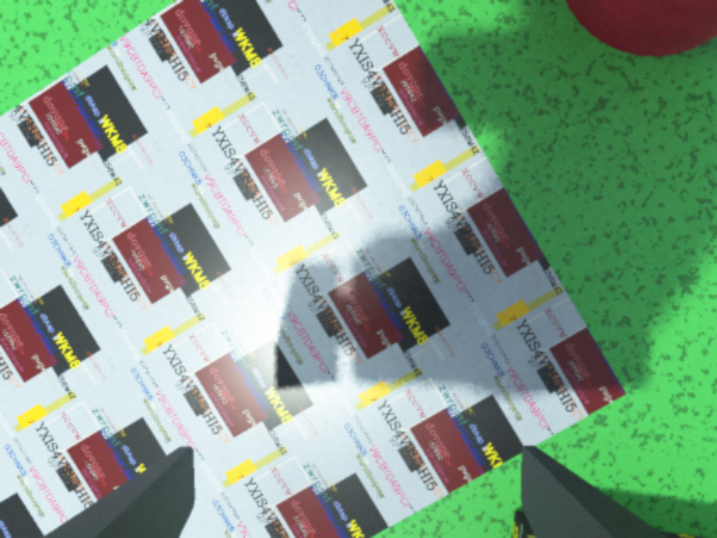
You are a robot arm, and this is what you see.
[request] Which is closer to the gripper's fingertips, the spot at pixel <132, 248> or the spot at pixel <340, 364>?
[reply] The spot at pixel <340, 364>.
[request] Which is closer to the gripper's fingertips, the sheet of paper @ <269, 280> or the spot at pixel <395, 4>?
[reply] The sheet of paper @ <269, 280>.
